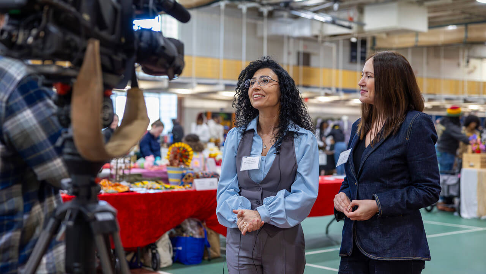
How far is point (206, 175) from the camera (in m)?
4.56
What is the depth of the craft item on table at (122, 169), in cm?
468.0
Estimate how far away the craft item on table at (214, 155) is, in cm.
619.7
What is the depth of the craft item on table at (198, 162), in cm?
527.3
